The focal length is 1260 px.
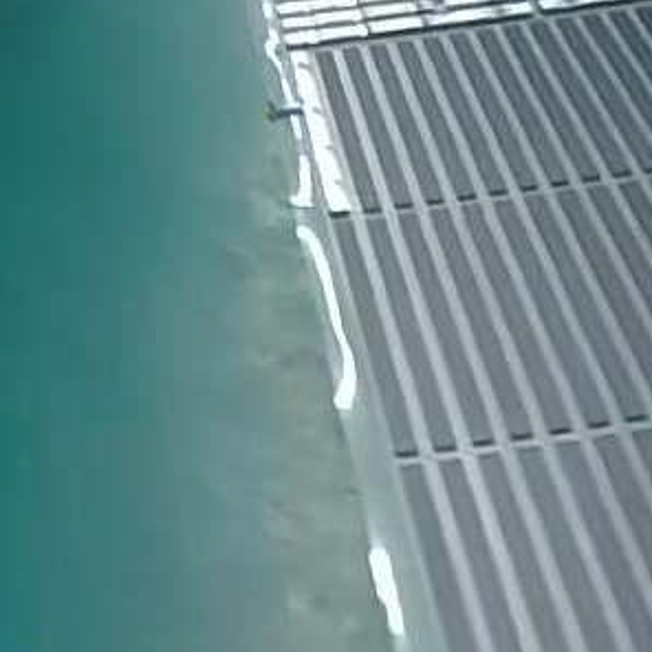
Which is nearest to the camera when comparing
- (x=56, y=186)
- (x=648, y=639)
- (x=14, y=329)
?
(x=648, y=639)

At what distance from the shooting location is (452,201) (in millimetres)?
257

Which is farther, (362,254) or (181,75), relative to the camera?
(181,75)

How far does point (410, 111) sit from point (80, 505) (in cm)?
12.0

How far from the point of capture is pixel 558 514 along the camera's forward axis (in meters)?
0.20

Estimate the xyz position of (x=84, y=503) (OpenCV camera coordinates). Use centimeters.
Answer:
(-4.1, 3.0, 21.5)

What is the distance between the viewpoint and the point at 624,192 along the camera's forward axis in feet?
0.85

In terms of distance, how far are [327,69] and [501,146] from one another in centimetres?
4.8

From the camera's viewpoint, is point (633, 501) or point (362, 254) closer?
point (633, 501)

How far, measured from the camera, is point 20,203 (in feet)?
0.88

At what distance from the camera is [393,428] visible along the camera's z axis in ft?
0.70

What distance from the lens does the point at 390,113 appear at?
279 mm

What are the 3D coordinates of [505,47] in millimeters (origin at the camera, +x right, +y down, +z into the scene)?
(42, -66, 297)

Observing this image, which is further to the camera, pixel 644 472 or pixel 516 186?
pixel 516 186

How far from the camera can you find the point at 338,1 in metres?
0.31

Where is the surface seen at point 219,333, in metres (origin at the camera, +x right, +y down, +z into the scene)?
(-0.020, 0.001, 0.235)

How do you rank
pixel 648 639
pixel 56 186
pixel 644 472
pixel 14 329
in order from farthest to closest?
1. pixel 56 186
2. pixel 14 329
3. pixel 644 472
4. pixel 648 639

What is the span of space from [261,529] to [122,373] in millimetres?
46

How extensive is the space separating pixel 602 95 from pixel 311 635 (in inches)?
5.81

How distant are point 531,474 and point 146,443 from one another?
0.07 m

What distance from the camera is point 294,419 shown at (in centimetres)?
21.8

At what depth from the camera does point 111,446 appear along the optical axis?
0.22 meters

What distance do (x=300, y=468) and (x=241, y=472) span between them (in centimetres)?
1.0
